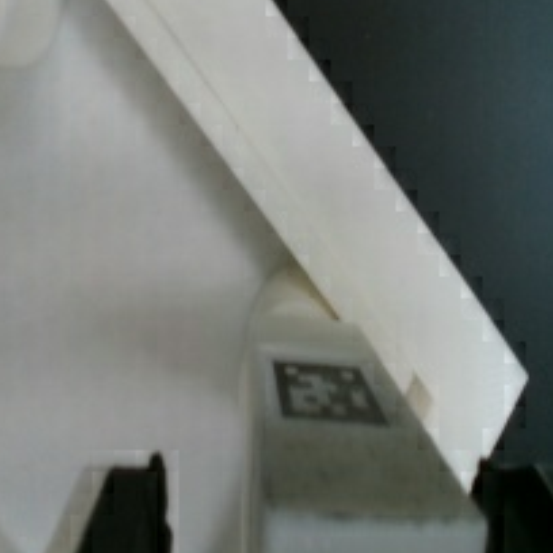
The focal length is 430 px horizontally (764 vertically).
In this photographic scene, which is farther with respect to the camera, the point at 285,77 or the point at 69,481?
the point at 69,481

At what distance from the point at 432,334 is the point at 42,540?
14.8 cm

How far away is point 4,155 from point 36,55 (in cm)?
2.4

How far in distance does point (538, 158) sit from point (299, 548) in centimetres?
12.3

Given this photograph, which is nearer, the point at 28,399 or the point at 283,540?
the point at 283,540

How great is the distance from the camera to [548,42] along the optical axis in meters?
0.13

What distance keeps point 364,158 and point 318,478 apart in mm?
63

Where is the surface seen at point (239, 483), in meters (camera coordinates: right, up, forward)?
(-0.013, -0.042, 0.156)

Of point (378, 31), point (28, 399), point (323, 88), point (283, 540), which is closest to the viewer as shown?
point (283, 540)

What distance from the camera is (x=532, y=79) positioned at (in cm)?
13.6

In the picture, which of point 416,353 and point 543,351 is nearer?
point 416,353

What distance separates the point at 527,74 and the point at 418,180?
0.04 metres

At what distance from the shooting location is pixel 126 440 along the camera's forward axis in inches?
6.21

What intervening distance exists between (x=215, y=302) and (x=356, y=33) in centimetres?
6.9

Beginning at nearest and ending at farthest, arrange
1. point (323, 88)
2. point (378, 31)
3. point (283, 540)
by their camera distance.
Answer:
point (283, 540) < point (323, 88) < point (378, 31)

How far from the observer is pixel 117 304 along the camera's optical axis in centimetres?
15.1

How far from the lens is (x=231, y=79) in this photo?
0.11 metres

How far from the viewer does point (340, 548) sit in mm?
60

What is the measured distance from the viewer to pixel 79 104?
143mm

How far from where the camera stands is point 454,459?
0.410 feet

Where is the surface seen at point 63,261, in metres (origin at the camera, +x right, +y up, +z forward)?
(-0.073, 0.003, 0.150)

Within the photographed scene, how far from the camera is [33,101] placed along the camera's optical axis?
14.3 cm

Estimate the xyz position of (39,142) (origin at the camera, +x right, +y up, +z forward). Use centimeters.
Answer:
(-7.8, 2.5, 14.5)
